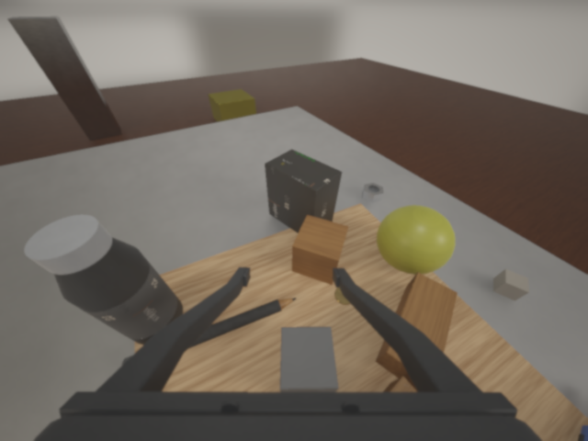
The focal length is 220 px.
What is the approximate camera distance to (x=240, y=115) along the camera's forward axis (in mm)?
2246

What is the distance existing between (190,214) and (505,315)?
0.349 m

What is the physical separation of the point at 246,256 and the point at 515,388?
0.792ft

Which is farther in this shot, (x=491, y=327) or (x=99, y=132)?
(x=99, y=132)

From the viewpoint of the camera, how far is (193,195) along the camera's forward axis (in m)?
0.311

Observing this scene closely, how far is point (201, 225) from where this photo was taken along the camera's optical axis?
0.271 m

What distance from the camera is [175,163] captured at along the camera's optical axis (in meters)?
0.370

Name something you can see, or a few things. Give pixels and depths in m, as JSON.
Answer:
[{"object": "box", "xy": [300, 188], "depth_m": 0.212}, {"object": "block", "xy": [318, 248], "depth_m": 0.193}, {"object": "ball", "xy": [415, 239], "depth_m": 0.184}, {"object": "pen", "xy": [240, 321], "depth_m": 0.180}, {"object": "bottle", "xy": [105, 277], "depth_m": 0.121}, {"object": "coin", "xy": [340, 298], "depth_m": 0.204}]

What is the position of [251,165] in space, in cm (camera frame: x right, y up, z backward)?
(-7.1, 9.1, -36.7)

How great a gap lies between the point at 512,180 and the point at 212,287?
232.4 cm

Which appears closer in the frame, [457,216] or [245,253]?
[245,253]

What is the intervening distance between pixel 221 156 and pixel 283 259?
0.245m

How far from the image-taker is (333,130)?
470 millimetres

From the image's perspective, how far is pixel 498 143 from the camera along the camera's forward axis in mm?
2114

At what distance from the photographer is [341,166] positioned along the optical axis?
369 mm

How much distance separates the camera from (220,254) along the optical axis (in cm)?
23.9

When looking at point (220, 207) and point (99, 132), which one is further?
point (99, 132)

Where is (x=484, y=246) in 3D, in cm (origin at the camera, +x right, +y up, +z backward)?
(22.0, -3.0, -25.4)
